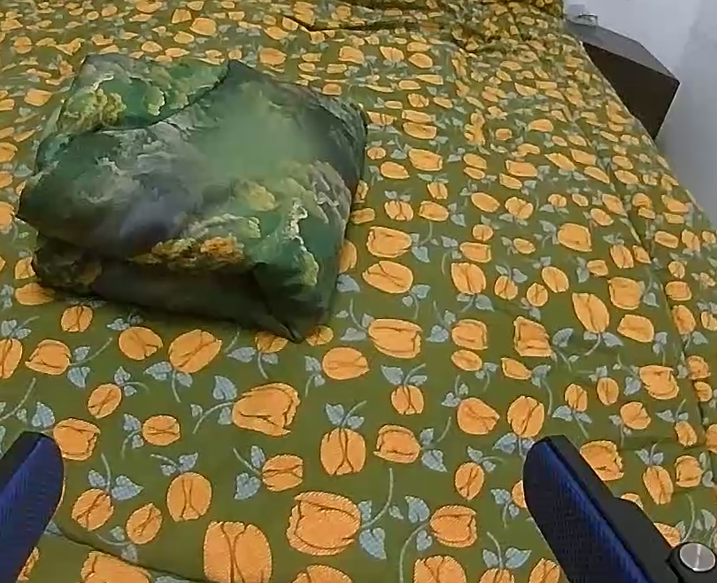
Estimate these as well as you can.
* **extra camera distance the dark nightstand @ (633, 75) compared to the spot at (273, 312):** 1.07 m
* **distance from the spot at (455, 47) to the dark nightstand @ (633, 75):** 0.84 m
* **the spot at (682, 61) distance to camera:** 1.68 m
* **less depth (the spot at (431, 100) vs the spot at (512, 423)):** The spot at (512, 423)
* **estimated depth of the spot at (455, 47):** 1.07 m
